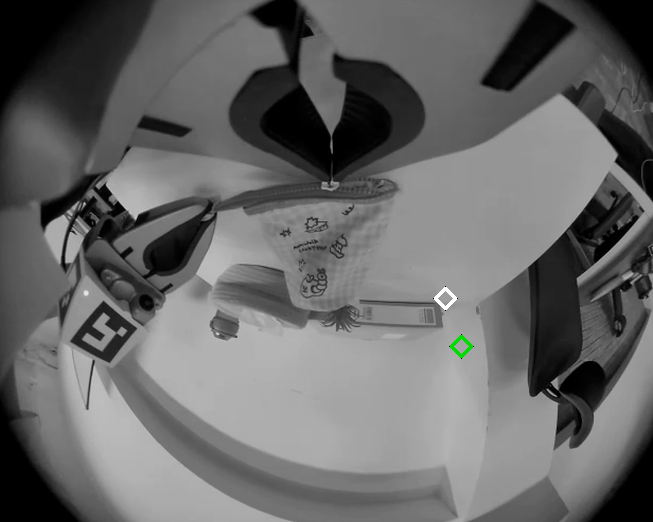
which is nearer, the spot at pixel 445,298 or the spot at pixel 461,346 The spot at pixel 445,298
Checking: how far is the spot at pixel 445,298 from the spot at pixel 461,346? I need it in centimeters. 33.1 cm
